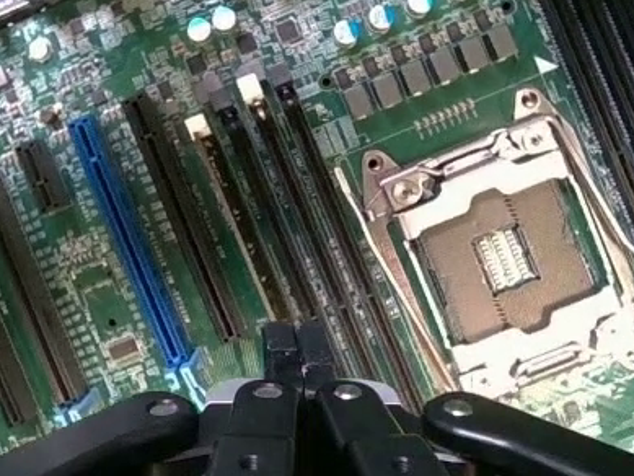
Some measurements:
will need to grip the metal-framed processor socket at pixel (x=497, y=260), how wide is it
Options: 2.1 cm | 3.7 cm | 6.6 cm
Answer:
6.6 cm
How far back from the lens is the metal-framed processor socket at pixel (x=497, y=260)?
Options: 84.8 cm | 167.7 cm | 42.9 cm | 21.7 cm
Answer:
21.7 cm
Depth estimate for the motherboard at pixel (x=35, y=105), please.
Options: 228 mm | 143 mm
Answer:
228 mm
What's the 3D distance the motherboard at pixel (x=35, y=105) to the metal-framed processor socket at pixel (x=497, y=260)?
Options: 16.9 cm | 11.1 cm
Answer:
16.9 cm
